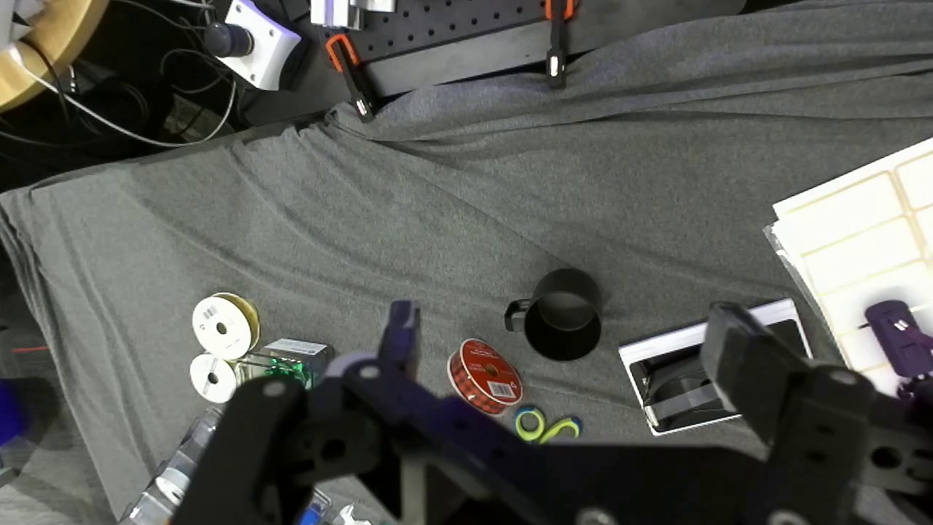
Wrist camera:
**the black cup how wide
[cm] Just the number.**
10.1

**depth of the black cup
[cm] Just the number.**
64.7

